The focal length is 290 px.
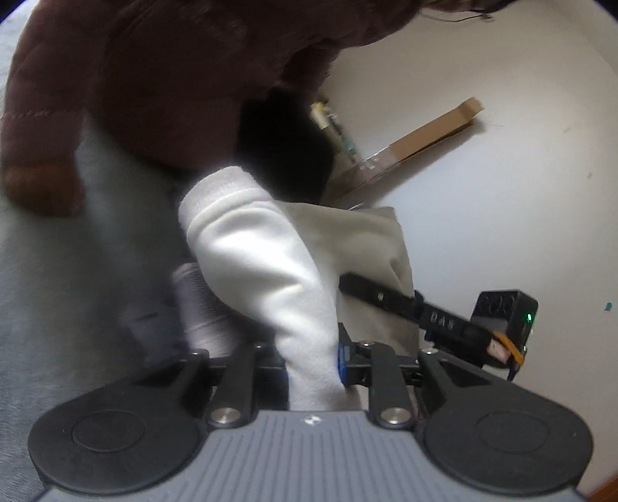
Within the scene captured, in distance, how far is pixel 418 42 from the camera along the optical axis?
1.146 meters

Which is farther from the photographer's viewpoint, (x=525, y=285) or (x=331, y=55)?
(x=525, y=285)

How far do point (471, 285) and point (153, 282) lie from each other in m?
1.171

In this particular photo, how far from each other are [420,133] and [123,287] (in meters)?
1.253

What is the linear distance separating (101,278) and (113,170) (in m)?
0.125

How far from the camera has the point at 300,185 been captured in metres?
0.440

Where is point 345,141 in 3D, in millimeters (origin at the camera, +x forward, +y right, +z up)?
(1075, 116, 472)

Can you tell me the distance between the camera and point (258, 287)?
0.440 feet

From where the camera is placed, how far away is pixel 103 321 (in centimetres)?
16.4

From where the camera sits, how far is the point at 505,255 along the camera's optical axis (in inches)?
40.29

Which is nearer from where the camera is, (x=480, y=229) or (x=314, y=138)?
(x=314, y=138)

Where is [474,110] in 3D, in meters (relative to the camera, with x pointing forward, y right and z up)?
(1.029, 0.725, 0.679)

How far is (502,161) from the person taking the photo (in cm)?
102.6

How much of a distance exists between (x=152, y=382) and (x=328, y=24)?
395 mm

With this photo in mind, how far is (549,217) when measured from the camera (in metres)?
0.939

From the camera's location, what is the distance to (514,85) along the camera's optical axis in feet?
3.155

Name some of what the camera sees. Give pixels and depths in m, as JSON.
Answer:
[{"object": "white sweatshirt", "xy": [263, 262], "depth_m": 0.132}]

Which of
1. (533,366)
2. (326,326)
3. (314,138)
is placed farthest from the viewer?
(533,366)
